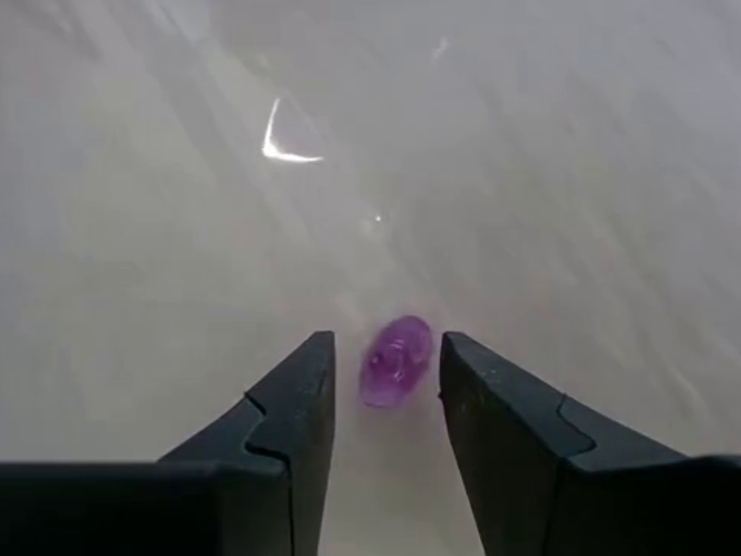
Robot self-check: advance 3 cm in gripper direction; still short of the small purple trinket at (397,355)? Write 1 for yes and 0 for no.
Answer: 0
